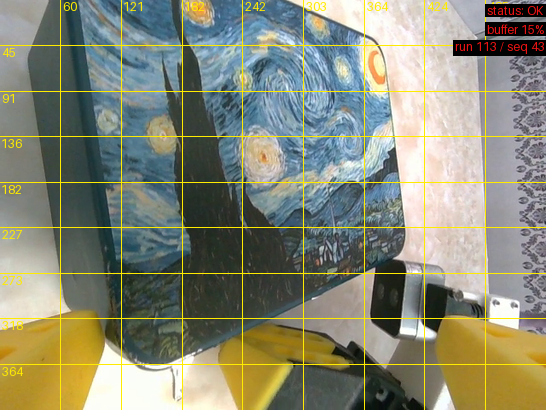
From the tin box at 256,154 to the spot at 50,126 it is 7.5cm.
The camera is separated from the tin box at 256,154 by 12.6cm.
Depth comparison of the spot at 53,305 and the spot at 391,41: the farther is the spot at 391,41.
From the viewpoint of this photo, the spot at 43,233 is 14.1cm away.
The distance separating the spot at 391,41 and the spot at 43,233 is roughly 39.1cm.
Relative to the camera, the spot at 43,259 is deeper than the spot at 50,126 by 2.0cm.
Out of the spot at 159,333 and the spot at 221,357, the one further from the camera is the spot at 221,357.
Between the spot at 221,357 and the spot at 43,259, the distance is 9.3cm.
